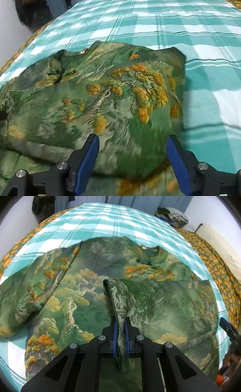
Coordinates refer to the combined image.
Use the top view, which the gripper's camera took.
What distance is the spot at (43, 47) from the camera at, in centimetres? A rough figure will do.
61 cm
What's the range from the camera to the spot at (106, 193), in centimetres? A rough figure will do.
14 cm
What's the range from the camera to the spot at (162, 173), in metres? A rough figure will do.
0.15 m
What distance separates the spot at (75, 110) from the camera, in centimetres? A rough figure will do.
22 cm
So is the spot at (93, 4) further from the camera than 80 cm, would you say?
Yes
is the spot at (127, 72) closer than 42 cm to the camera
Yes
